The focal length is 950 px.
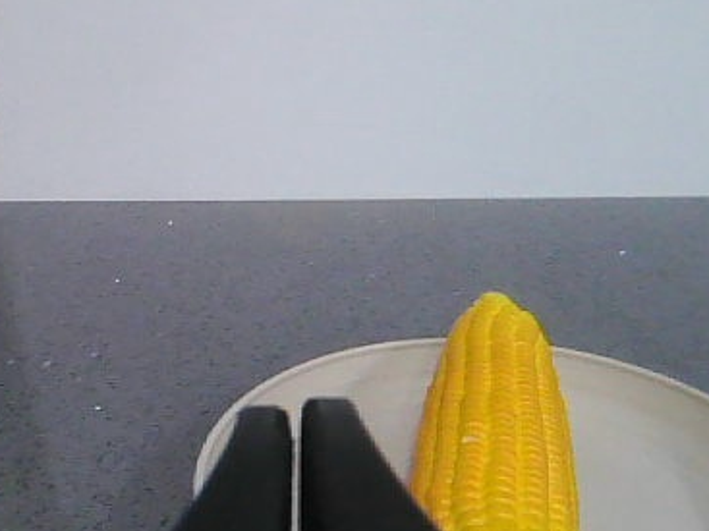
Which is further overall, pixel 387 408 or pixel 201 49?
pixel 201 49

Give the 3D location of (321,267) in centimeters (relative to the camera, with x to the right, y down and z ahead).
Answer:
(-2.0, 0.1, 56.0)

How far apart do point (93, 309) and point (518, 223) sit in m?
0.287

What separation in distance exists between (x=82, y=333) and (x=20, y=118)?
256 millimetres

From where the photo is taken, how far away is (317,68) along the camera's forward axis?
25.98 inches

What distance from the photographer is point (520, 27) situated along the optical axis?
0.658 meters

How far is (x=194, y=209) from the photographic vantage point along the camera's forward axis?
2.143 ft

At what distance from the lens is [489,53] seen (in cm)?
66.3

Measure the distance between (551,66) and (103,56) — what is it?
1.019ft

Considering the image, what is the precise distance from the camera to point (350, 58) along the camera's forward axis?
659 mm

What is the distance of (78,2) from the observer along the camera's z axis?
634mm

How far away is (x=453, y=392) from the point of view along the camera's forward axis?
31.7 centimetres

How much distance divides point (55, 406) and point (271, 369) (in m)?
0.097

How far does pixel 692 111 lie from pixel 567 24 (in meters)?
0.110

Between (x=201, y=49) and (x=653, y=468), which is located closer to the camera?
(x=653, y=468)

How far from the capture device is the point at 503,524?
0.836ft

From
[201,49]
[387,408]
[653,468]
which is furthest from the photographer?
[201,49]

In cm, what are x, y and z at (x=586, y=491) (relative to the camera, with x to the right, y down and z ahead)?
(8.0, 7.9, 34.5)

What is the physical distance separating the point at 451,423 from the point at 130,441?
5.58 inches

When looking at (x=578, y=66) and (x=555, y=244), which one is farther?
(x=578, y=66)

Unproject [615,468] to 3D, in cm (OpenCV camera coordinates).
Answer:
(9.3, 7.3, 35.8)

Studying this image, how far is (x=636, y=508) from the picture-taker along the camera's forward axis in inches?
13.25

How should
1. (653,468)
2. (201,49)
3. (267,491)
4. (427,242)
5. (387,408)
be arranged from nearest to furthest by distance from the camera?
(267,491)
(653,468)
(387,408)
(427,242)
(201,49)
